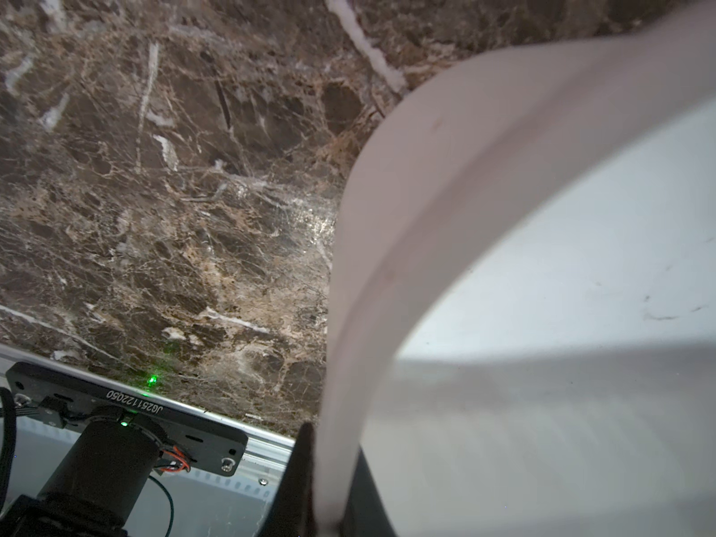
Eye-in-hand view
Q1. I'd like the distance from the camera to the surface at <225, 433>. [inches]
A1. 9.8 in.

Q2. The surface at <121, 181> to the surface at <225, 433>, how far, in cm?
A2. 20.6 cm.

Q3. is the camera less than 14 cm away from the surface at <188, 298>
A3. Nope.

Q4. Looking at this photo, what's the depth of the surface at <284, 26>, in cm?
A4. 10.7 cm.

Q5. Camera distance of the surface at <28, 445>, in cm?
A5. 21.1 cm.

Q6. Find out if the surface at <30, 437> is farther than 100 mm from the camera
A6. Yep.

